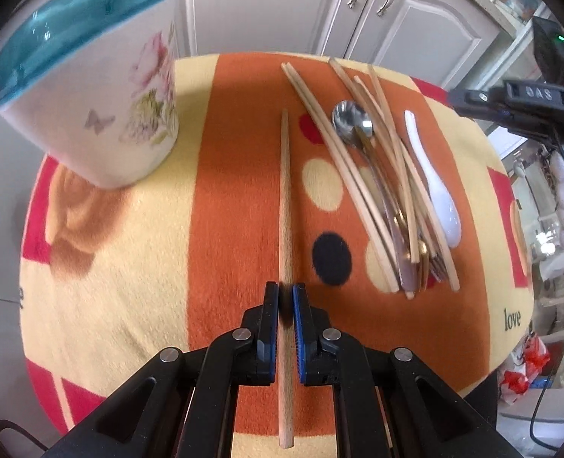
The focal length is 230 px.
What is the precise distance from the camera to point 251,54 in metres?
0.207

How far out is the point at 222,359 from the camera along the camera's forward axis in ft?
0.204

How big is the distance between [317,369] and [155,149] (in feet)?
0.499

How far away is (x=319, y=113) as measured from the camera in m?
0.176

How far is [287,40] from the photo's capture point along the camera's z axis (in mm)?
384

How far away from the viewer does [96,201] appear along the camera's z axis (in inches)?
5.20

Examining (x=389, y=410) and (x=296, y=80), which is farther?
(x=296, y=80)

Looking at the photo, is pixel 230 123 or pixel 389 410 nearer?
pixel 389 410

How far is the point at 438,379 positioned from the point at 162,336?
136 millimetres

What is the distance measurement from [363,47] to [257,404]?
0.655 m

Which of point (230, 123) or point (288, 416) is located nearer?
point (288, 416)

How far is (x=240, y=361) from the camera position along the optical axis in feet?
0.219

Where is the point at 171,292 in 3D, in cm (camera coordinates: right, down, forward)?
(-6.5, 3.7, 12.3)

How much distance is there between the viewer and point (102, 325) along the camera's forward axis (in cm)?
10.7

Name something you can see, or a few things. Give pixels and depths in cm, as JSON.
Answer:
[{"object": "single wooden chopstick", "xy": [285, 200], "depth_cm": 15.0}, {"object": "blanket-covered table", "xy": [136, 234], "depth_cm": 13.0}]

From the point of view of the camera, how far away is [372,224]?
0.497 ft

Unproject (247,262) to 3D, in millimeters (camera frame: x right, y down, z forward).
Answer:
(-21, 20, 136)

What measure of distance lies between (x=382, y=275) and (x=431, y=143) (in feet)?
0.538
